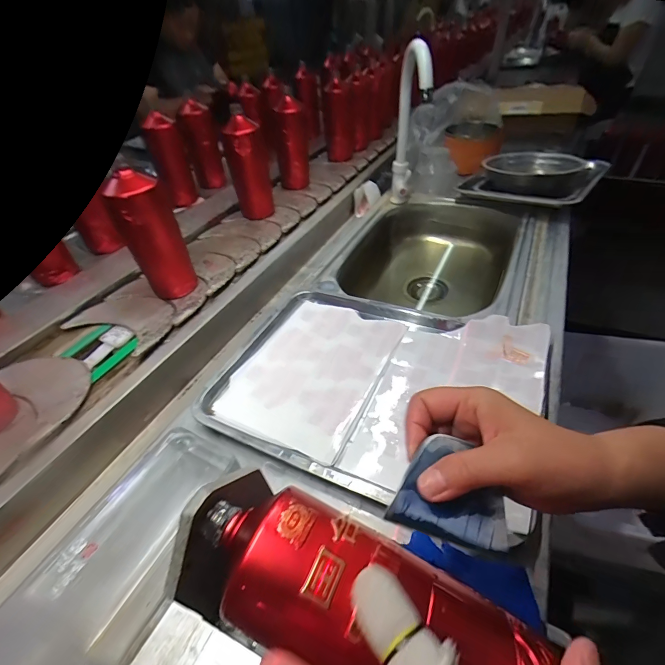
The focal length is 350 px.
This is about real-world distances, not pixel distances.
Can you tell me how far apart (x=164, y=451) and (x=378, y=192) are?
2.605ft

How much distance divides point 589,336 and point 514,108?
761 mm

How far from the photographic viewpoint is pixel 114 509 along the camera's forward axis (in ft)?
1.058

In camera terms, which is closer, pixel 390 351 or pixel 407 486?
pixel 407 486

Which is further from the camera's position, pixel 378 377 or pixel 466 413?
pixel 378 377

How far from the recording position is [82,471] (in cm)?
41.6

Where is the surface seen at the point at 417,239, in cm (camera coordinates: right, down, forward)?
(20.3, -22.0, 83.7)

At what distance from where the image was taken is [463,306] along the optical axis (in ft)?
2.335

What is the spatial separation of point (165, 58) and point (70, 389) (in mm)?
1739

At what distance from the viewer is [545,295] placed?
56.2 centimetres

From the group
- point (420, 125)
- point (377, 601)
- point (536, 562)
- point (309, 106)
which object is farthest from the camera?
point (309, 106)

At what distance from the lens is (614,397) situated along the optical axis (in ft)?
3.563

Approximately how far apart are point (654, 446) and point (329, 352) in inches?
13.89

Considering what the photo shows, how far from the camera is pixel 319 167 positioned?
100.9 centimetres

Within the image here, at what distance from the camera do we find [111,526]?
316 mm

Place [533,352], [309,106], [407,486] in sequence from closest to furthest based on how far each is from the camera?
[407,486], [533,352], [309,106]

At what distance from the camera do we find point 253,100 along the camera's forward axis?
40.51 inches

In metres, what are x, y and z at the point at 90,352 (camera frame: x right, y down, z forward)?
(-0.371, 0.031, 0.543)

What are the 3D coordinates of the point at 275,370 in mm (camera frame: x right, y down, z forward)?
(-78, 52, 490)

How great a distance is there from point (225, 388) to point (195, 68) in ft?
5.574

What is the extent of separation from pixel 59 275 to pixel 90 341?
212 mm

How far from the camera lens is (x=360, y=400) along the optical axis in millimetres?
439
